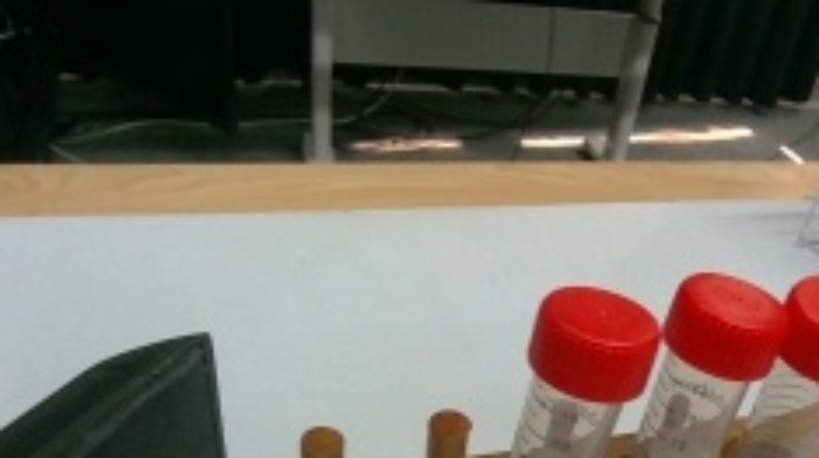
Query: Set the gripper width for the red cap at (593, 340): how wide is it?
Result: Around 0.019 m, I'd say.
